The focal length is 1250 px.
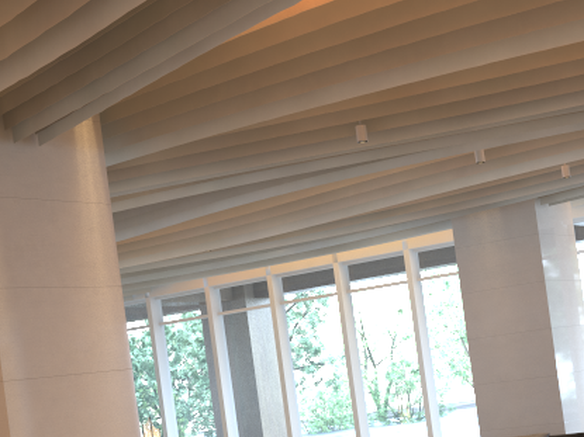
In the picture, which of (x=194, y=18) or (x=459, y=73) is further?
(x=459, y=73)

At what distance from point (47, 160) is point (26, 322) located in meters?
1.21

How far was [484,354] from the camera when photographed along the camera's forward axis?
54.2 feet

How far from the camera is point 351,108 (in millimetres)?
10372

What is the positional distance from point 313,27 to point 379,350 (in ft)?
42.3

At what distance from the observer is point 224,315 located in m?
22.4

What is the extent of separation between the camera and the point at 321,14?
26.7ft

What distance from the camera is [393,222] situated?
53.8 feet

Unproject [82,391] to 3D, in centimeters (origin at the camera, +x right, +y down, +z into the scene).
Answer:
(-149, 124, 902)

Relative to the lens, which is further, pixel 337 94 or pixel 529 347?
pixel 529 347

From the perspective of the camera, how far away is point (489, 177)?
1351 cm

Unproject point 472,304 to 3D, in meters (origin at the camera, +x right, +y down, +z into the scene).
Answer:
(2.42, 1.15, 16.66)

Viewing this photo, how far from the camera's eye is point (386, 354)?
807 inches

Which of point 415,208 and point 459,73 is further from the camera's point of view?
point 415,208

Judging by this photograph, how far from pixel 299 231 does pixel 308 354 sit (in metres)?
4.75

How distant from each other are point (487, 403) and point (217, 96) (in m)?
8.67

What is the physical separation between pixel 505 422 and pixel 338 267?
209 inches

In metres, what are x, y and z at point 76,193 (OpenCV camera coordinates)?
(-1.55, -0.17, 9.37)

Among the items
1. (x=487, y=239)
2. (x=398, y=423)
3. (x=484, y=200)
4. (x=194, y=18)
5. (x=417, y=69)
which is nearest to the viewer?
(x=194, y=18)

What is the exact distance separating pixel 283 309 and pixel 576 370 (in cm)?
661

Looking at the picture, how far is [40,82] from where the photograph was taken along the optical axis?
8.30 meters

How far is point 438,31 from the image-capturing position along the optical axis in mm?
7970

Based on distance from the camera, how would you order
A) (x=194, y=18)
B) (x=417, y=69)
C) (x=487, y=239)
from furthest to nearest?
(x=487, y=239) > (x=417, y=69) > (x=194, y=18)
